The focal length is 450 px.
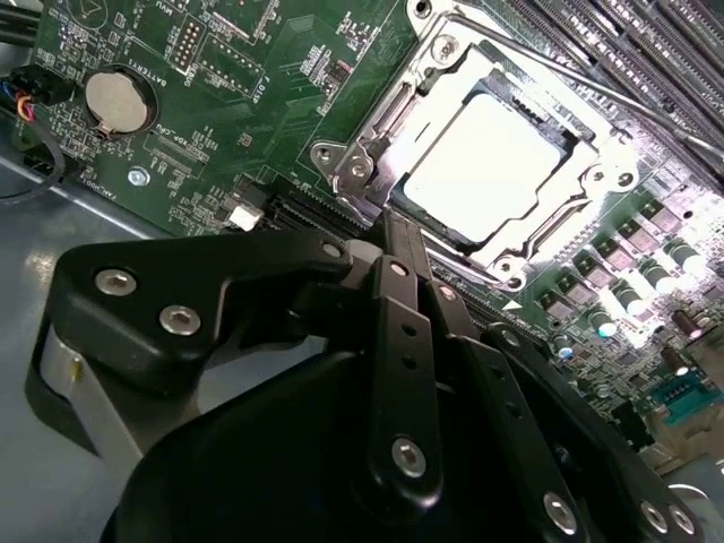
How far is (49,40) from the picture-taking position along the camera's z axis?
0.470 feet

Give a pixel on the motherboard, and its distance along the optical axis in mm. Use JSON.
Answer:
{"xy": [227, 69], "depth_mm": 147}

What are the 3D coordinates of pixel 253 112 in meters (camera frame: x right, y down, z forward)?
(-0.037, -0.054, 0.154)

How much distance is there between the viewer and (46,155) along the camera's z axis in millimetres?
157

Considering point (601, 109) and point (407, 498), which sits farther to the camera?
point (601, 109)

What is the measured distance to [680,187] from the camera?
16.4 cm

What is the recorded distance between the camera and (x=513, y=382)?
9.5cm

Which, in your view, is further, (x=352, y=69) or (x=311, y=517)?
(x=352, y=69)

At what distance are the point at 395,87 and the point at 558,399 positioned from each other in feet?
0.34

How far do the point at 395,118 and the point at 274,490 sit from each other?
0.395 ft

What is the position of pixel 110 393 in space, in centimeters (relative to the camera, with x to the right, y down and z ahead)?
(-3.9, 2.0, 7.0)

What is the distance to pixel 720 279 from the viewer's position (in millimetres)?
186

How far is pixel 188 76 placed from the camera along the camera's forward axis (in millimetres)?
148

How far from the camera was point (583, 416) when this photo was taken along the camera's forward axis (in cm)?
10.0

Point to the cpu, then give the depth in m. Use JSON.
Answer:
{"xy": [489, 162], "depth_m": 0.153}

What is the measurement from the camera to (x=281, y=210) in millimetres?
167

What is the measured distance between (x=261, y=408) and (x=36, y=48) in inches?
5.89

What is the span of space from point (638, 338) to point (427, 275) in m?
0.13

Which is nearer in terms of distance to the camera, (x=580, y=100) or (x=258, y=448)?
(x=258, y=448)
